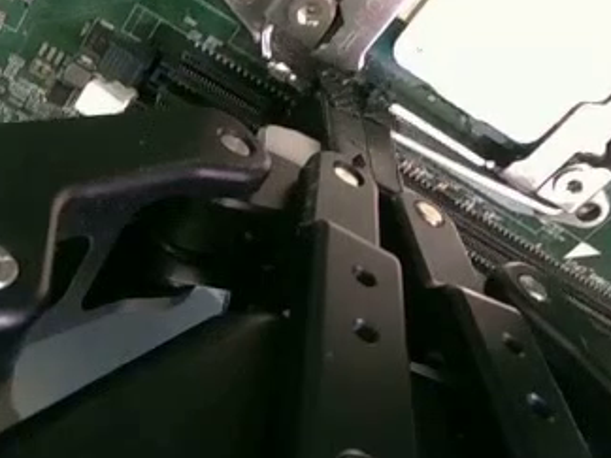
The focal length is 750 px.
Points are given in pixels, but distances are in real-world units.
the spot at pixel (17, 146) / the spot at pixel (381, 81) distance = 3 inches.
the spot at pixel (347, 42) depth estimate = 6 inches.
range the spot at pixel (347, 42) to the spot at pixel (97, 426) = 4 inches.
